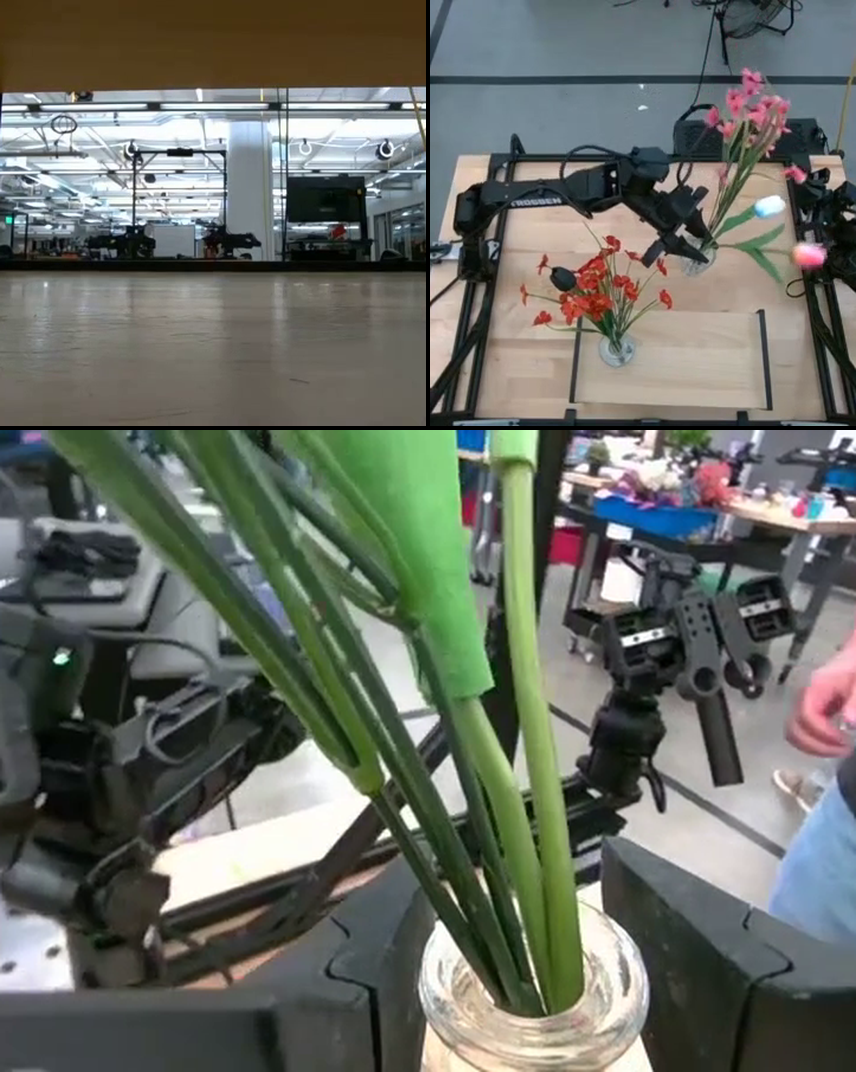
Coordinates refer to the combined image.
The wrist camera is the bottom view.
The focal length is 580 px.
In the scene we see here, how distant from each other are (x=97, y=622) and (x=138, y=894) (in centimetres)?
53.2

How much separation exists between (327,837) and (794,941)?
629 millimetres

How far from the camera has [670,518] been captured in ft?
9.941

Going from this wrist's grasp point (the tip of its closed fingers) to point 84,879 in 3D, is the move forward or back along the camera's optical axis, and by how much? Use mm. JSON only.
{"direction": "forward", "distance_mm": 282}

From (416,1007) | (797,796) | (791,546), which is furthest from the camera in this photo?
(791,546)

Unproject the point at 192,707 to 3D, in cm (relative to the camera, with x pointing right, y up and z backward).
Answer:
(-19.0, 3.5, -47.5)

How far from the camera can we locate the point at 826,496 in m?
3.094

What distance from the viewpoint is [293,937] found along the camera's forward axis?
539 millimetres

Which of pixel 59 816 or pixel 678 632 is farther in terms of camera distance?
pixel 678 632

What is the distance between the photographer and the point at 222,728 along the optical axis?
1.673 feet

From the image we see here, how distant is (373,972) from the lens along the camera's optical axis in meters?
0.061

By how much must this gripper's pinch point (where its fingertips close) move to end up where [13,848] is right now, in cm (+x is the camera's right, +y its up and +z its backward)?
(-27.3, -4.0, -26.0)

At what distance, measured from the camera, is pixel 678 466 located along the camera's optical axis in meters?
3.107

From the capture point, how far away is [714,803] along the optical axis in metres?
2.248

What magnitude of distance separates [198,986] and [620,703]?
22.14 inches

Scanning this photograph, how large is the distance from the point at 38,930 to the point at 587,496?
3.524 metres

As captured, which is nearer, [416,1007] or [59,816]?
[416,1007]

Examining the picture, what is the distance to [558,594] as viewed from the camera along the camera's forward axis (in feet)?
13.360

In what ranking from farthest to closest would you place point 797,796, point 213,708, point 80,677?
point 797,796 → point 213,708 → point 80,677

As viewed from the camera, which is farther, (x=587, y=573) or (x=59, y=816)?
(x=587, y=573)

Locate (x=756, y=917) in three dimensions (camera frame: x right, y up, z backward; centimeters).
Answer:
(4.0, -2.0, -6.8)

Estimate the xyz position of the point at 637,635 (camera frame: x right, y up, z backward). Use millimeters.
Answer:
(225, 123, -609)

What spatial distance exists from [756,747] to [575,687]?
0.919m

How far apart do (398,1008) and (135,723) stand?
422 millimetres

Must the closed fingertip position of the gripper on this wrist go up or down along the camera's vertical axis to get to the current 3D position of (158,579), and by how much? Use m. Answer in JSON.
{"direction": "up", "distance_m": 0.302}

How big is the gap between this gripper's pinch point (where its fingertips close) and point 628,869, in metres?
0.026

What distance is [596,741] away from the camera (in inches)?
30.26
